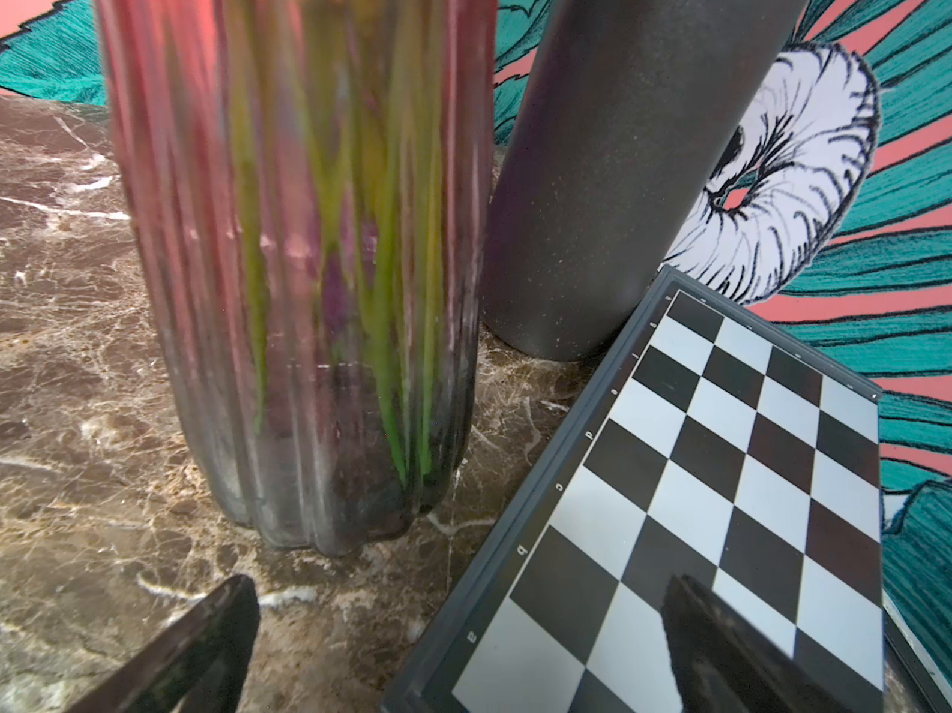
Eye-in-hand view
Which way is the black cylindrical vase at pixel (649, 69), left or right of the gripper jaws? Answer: right
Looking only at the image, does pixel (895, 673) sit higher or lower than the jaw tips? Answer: lower
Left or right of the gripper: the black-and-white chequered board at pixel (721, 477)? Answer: right
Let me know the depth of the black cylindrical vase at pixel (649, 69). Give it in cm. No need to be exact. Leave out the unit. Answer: 14
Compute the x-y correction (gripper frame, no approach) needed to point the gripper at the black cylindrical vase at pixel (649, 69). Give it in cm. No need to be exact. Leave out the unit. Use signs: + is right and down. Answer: [6, -11]
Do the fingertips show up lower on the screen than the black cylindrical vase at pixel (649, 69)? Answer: yes
